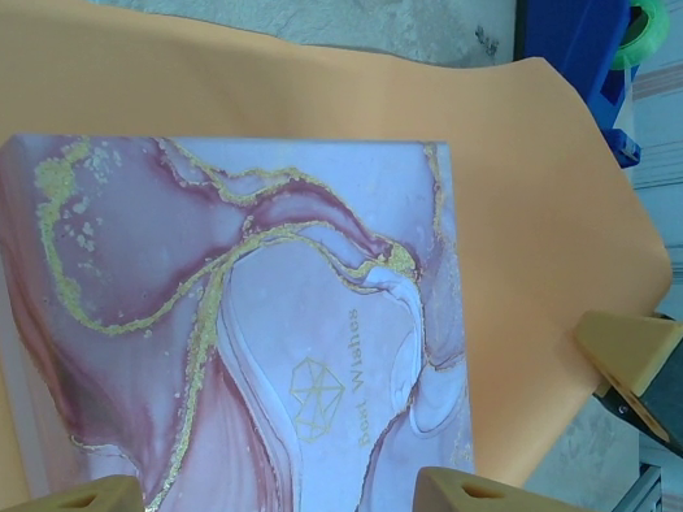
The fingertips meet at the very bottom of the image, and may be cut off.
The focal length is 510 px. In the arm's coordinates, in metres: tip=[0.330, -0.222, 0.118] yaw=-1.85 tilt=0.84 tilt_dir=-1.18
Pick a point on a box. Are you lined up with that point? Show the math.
Box: at (249, 285)
Going straight down, the gripper lands at: (182, 456)
Gap right in the picture: about 0.019 m
Gap up in the picture: about 0.041 m
Picture right, in the arm's axes = (cos(yaw), sin(yaw)) = (cos(-1.85), sin(-1.85)) = (-0.276, -0.961)
Picture up, in the arm's axes = (-sin(yaw), cos(yaw)) = (0.961, -0.276)
Move = gap right * picture right + gap up * picture up = 0.019 * (-0.276, -0.961) + 0.041 * (0.961, -0.276) = (0.034, -0.030) m
Goal = tip + move = (0.330, -0.222) + (0.034, -0.030) = (0.364, -0.252) m
Distance to move = sqrt(0.034^2 + (-0.030)^2) = 0.045 m
Lined up (within 0.02 m)? 0.045 >= 0.02, so no
